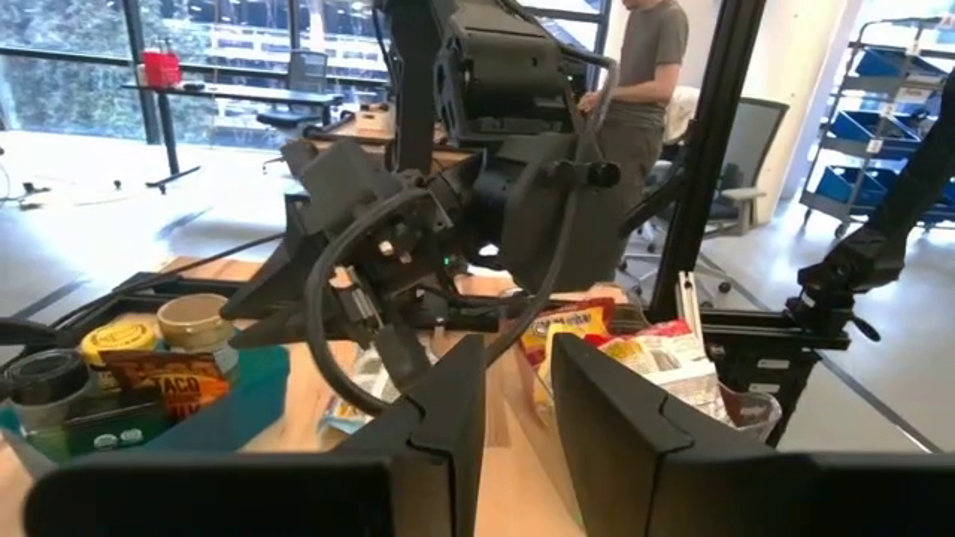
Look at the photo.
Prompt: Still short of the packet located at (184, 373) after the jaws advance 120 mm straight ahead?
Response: yes

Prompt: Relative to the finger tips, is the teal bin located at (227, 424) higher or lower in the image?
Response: lower

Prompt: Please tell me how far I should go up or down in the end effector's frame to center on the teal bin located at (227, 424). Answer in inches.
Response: down 8.1 in

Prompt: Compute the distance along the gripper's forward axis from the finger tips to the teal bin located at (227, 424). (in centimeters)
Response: 24.4 cm

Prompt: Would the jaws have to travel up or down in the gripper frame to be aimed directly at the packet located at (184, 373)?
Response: down

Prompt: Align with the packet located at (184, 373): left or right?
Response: left

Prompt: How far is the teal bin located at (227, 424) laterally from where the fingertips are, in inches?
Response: left 9.0 in

